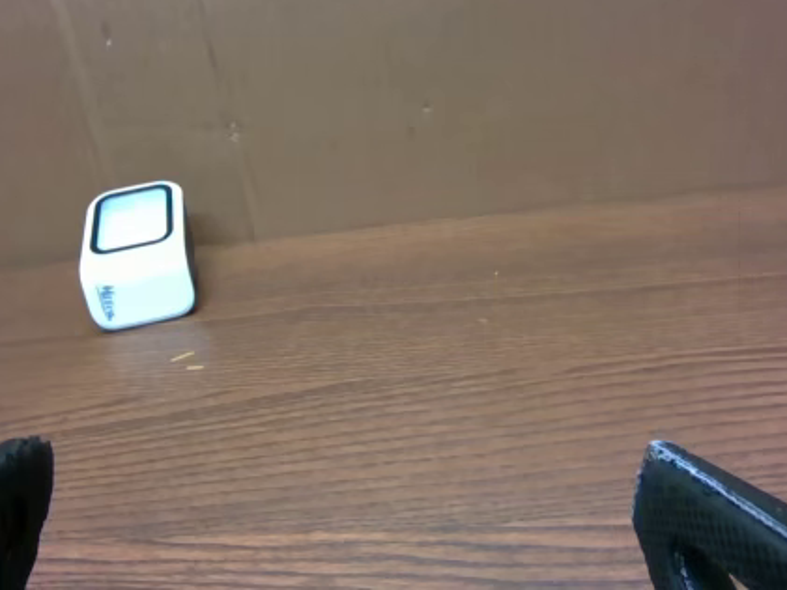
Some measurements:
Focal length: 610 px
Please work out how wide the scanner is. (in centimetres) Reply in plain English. 9.2 cm, roughly.
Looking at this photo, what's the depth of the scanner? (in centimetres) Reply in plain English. The depth is 51.0 cm.
